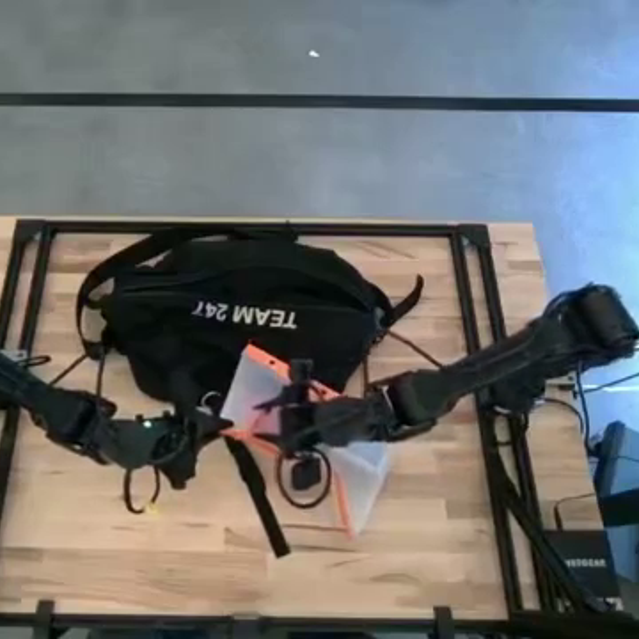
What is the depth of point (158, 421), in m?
0.82
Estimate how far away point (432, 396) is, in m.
0.73
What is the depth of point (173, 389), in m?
0.81
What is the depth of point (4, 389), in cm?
71.3
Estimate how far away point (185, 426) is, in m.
0.82
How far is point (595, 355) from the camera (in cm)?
66.9
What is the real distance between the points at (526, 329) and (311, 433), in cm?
30.2
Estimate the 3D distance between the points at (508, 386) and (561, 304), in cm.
25.0
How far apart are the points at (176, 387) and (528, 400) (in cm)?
55.4
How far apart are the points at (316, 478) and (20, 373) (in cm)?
43.7
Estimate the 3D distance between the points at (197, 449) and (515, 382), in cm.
51.1
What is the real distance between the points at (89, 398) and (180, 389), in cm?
12.6
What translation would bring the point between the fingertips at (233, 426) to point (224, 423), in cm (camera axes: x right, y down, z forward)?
-1.4, -0.7, -0.7
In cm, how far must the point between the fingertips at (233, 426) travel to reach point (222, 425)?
2.2
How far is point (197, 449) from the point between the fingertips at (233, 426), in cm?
7.1
